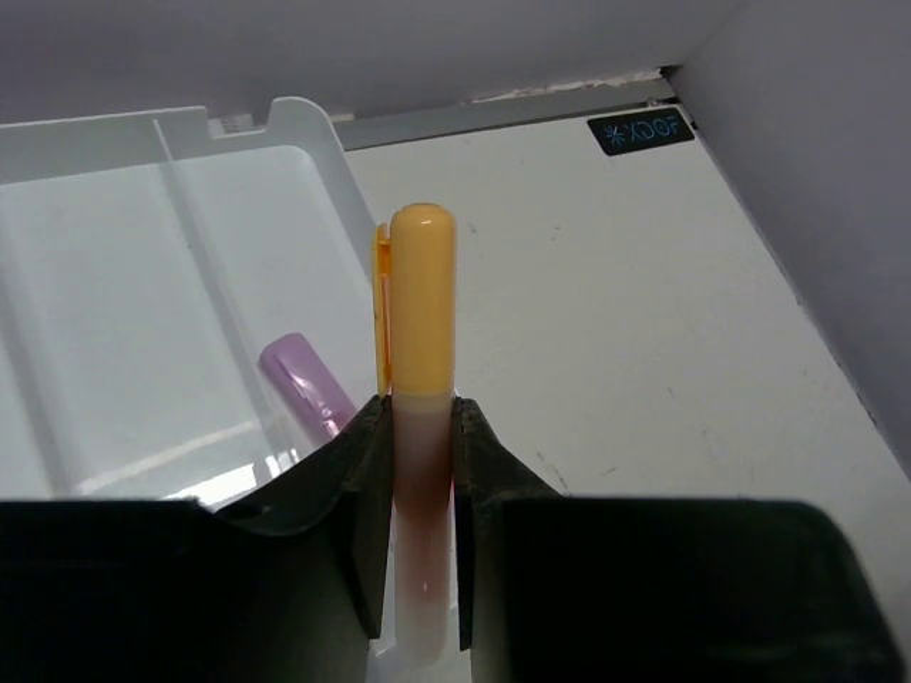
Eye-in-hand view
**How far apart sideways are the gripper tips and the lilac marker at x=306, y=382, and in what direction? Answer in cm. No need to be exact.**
6 centimetres to the left

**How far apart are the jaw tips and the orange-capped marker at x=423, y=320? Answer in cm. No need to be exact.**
4 centimetres

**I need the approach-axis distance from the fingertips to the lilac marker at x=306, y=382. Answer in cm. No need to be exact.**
7 centimetres

